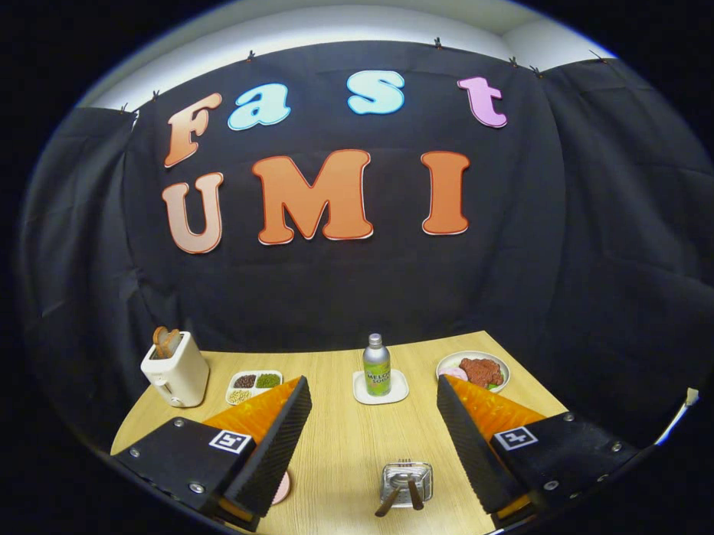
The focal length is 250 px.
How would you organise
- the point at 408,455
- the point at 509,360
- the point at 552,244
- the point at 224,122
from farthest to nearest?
the point at 552,244, the point at 224,122, the point at 509,360, the point at 408,455

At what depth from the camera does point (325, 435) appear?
1.362 feet

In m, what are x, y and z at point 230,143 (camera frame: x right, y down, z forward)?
(-0.433, -0.482, 0.667)

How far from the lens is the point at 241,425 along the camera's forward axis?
79 mm

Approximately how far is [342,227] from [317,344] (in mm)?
491

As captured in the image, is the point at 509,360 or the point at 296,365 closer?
the point at 509,360

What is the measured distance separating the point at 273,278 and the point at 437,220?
0.582m

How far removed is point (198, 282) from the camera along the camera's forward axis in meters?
0.825

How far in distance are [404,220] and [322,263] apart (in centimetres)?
30.1

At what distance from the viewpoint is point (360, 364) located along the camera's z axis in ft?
2.249

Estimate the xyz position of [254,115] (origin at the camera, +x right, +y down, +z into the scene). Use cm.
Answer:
(-35.2, -58.6, 64.0)

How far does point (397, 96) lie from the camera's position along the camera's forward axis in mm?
634

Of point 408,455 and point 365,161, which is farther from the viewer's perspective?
point 365,161

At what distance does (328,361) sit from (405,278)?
1.291 feet

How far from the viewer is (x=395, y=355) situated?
2.343 ft

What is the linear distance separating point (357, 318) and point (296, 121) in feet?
2.595

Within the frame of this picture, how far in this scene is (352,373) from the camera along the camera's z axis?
2.114ft

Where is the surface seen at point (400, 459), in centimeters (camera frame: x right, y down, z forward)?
(7.3, 41.2, 32.9)

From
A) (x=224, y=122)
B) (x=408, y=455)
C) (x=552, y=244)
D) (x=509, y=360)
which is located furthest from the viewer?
(x=552, y=244)

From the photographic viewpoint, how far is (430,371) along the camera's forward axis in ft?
2.001

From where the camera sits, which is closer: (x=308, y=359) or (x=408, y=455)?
(x=408, y=455)

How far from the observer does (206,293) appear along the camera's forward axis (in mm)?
838

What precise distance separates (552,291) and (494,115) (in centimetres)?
82.5
